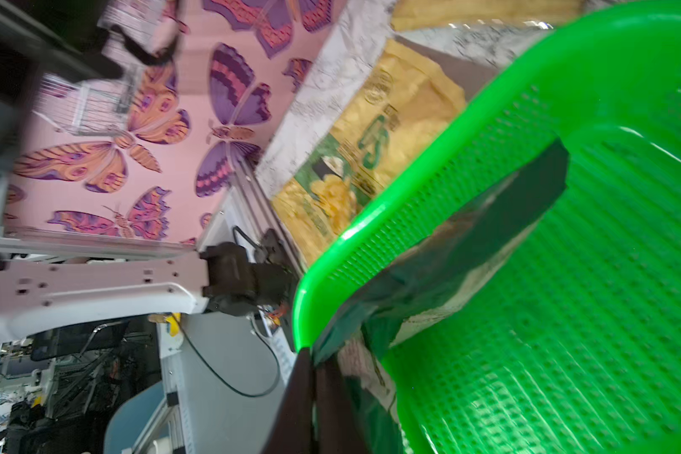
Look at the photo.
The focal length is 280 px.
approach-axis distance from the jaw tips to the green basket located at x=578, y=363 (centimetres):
8.5
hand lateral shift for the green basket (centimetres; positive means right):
+20.2
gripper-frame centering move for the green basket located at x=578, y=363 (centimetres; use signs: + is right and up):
(+20.2, -11.5)
